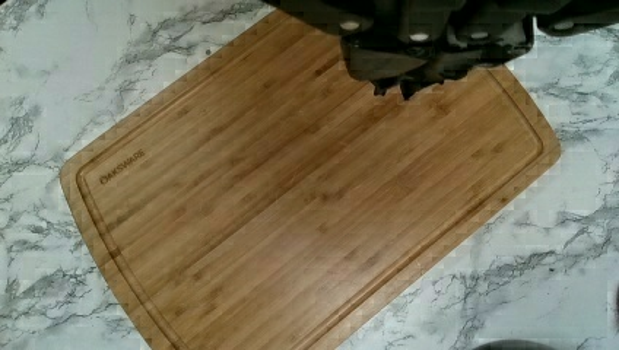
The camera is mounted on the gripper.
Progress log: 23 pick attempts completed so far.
Determine the distance from the rectangular bamboo cutting board at (307,197) to the surface at (298,172). In inches, please.
=> I get 1.0 inches.
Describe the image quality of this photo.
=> Slightly soft, with visible compression artifacts
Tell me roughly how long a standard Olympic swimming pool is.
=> An Olympic swimming pool is 50 metres long.
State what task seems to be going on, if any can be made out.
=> Unclear; gripper hovering over a cutting board
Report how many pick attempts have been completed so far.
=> 23 pick attempts have been completed so far.
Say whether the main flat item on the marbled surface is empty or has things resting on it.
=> Empty
